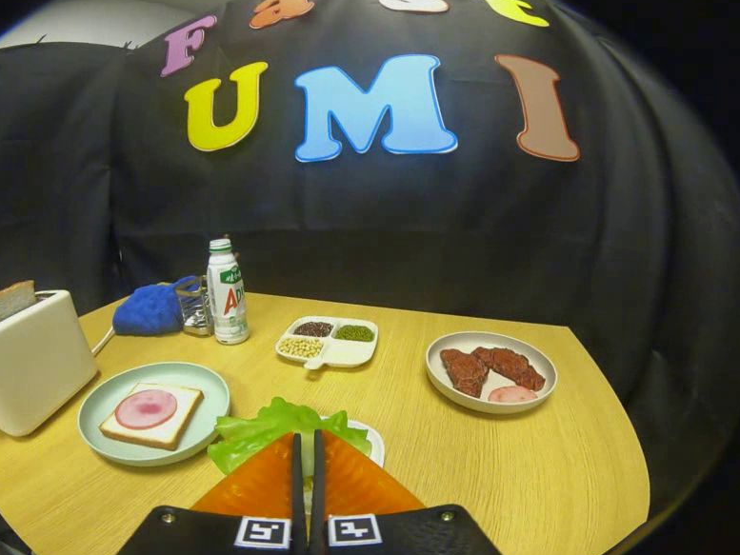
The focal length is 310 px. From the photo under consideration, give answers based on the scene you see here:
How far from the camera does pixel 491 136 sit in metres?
0.522

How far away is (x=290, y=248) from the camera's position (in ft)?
2.407

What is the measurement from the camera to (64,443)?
0.605 feet

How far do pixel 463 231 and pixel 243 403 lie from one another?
0.525 metres

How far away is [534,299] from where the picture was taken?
0.602m

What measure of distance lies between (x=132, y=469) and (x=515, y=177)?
2.579ft

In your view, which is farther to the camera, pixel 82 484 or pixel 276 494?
pixel 82 484

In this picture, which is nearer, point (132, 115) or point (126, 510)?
point (126, 510)

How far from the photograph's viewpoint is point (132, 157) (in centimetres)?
82.1

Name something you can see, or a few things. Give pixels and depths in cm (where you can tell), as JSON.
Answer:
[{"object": "toaster", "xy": [24, 365]}, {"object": "plate", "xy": [103, 431], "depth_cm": 21.9}]

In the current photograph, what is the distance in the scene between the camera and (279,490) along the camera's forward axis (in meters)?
0.078

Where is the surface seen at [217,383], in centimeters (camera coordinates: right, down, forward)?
(-19.8, 15.8, 35.3)

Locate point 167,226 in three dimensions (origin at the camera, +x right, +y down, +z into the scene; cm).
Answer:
(-64.1, -21.4, 84.6)

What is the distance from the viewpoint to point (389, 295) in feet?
2.286

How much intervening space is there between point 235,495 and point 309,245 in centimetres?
67.5

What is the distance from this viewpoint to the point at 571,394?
374 millimetres

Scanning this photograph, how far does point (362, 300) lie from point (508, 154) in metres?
0.490

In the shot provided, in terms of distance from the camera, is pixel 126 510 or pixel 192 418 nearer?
pixel 126 510
